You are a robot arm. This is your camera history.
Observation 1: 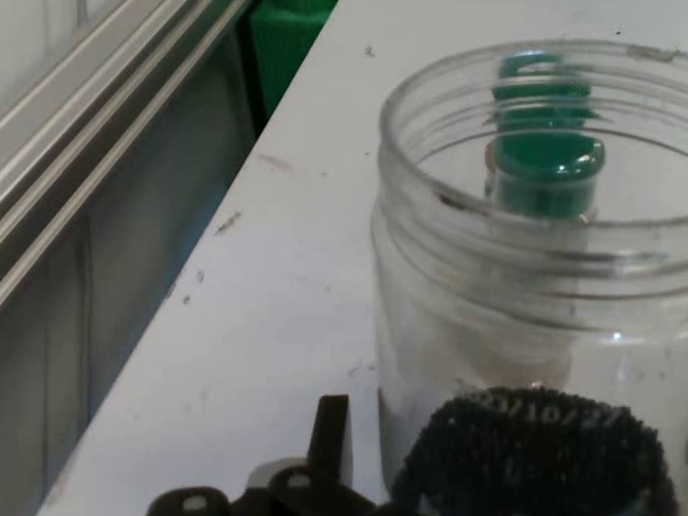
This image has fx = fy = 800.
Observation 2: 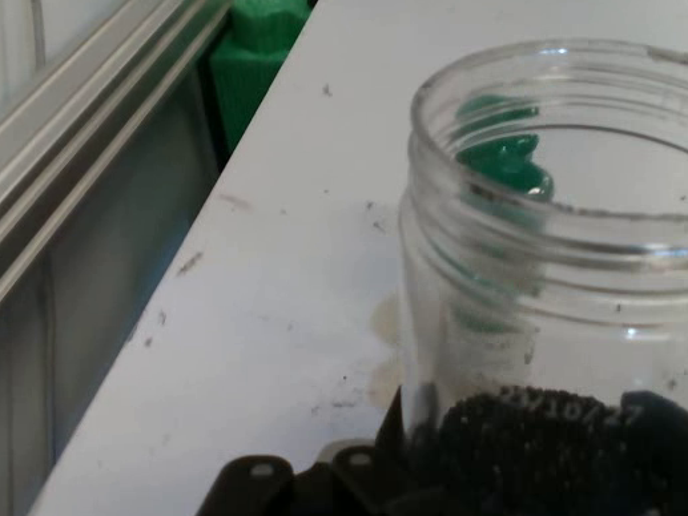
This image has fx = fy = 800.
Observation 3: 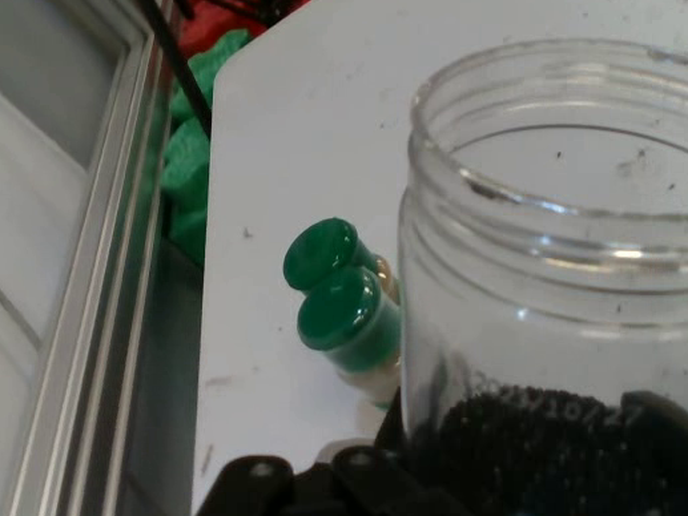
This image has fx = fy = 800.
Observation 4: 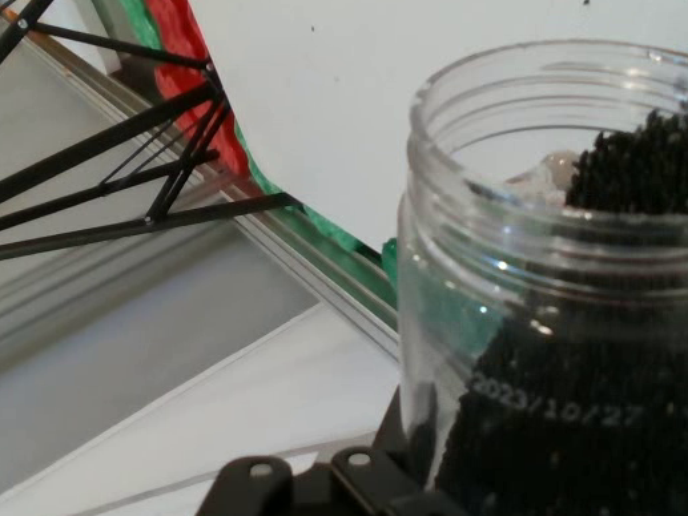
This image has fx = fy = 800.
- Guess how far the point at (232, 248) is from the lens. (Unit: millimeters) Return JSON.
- {"result_mm": 1119}
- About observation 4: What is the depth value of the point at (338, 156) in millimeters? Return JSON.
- {"result_mm": 624}
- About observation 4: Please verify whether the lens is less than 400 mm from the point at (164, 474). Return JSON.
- {"result": false}
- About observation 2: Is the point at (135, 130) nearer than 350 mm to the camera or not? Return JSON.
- {"result": false}
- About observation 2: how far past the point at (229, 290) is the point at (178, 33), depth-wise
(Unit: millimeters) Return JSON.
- {"result_mm": 298}
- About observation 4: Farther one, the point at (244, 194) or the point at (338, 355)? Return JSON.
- {"result": "point at (244, 194)"}
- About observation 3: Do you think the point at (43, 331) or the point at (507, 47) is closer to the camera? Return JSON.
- {"result": "point at (507, 47)"}
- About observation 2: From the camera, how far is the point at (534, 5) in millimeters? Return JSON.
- {"result_mm": 606}
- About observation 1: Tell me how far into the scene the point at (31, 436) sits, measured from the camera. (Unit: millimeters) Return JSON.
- {"result_mm": 645}
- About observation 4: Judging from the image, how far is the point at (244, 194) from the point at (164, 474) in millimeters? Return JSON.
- {"result_mm": 420}
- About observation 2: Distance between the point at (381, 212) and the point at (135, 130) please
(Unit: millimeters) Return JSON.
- {"result_mm": 275}
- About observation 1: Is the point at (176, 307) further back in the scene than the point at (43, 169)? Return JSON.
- {"result": false}
